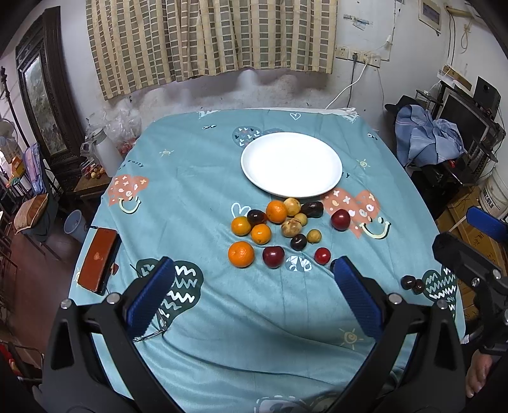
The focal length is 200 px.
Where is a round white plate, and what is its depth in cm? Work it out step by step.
Position in the image: (291, 165)
Endpoints: (240, 161), (342, 169)
Size in pixels = sqrt((342 - 240)^2 + (169 - 161)^2) = 102 px
Real size ≈ 25.9 cm
Distance from the camera = focal length * real size / size in pixels = 200 * 25.9 / 102 = 50.8 cm
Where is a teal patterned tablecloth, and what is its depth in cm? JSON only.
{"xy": [222, 317], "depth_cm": 27.5}
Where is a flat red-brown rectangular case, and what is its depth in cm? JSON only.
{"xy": [96, 258], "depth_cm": 31.2}
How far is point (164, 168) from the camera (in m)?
0.513
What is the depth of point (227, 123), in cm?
65.2
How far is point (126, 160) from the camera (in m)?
0.548
